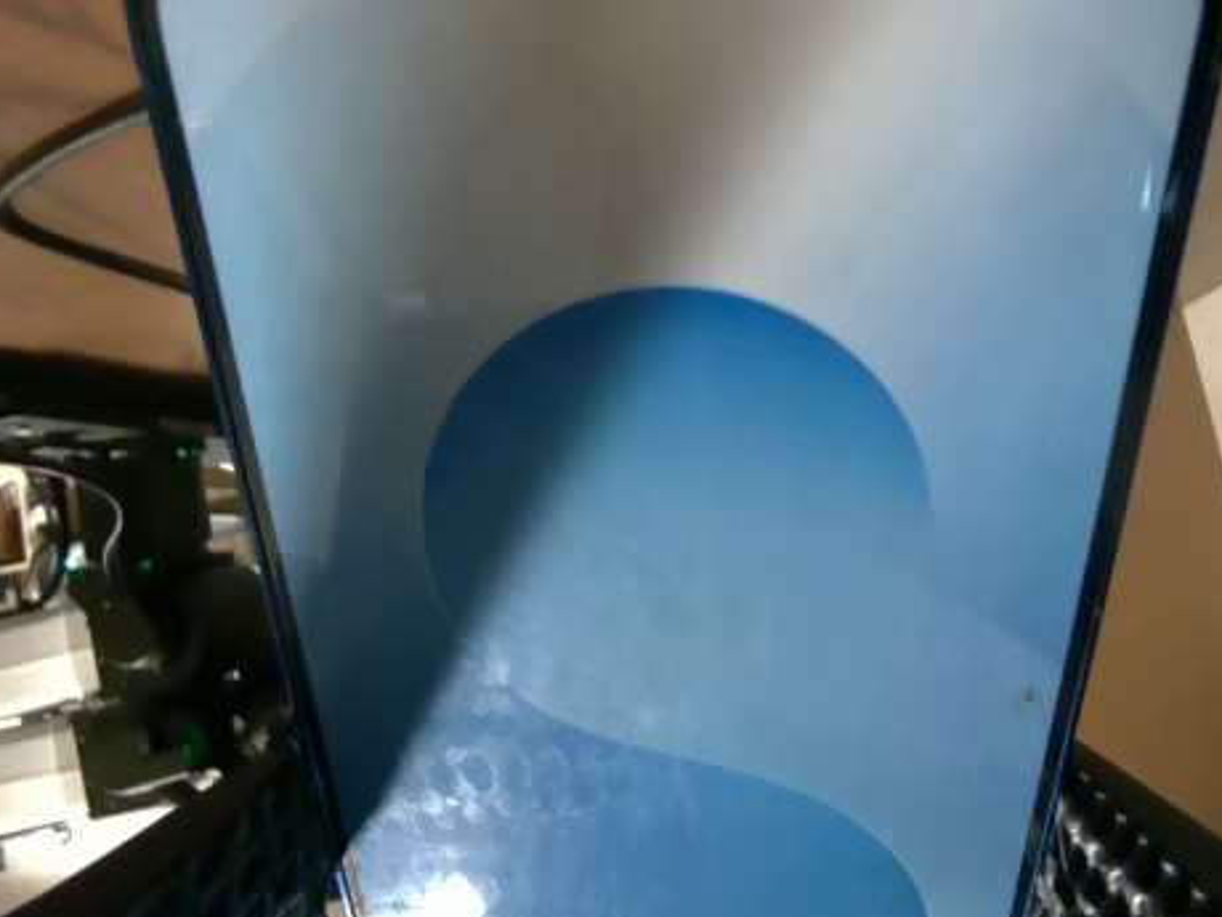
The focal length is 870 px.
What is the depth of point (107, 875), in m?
0.063
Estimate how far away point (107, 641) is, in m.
0.442
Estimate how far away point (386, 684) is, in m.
0.082
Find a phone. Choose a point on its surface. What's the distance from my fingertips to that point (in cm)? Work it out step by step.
Where the fingertips would meet: pixel (678, 785), depth ≈ 9.5 cm
Phone: pixel (684, 280), depth ≈ 6.8 cm
Ahead = object depth - fingertip depth = 6.8 - 9.5 = -2.7 cm
Right of the fingertips ≈ 0.1 cm
Down from the fingertips ≈ -4.9 cm
Straight-line distance = √(ahead² + right² + down²) = √((-2.7)² + 0.1² + (-4.9)²) = 5.6 cm
